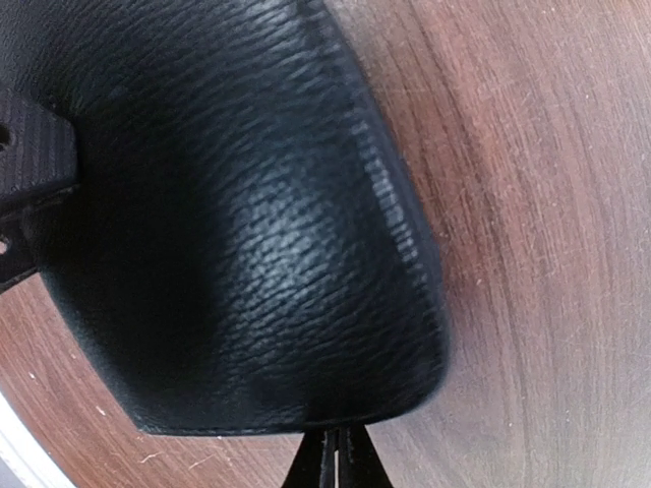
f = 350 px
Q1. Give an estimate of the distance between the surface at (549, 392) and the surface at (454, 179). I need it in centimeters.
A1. 8.2 cm

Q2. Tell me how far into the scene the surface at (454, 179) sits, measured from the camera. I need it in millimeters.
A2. 82 mm

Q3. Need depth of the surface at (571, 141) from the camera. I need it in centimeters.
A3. 7.5 cm

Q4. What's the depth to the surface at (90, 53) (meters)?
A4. 0.062 m

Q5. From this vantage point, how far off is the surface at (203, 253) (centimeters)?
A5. 7.5 cm

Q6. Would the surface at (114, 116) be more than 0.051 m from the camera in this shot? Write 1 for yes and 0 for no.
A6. 1

